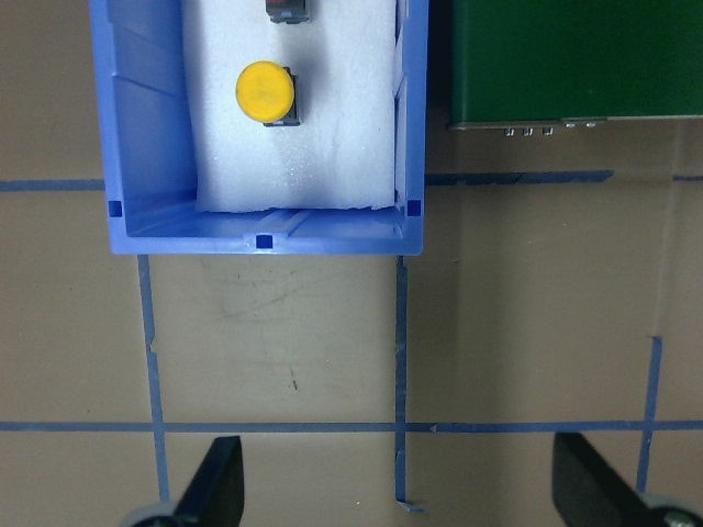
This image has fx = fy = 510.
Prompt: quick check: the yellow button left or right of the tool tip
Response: left

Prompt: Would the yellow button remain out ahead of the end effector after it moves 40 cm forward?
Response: no

